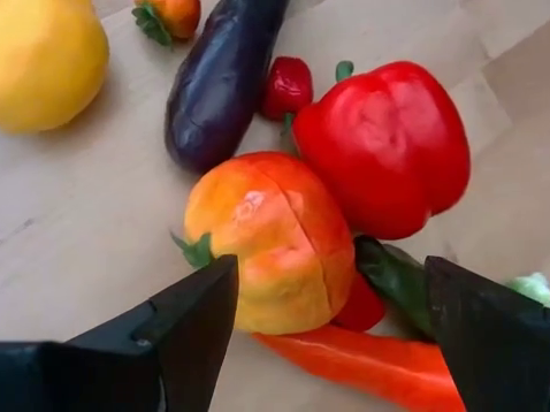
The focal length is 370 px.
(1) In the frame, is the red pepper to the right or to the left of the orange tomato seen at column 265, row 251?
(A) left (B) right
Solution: (B) right
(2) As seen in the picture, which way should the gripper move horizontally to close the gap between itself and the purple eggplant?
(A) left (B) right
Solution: (A) left
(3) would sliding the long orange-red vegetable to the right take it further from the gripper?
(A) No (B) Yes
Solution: (B) Yes
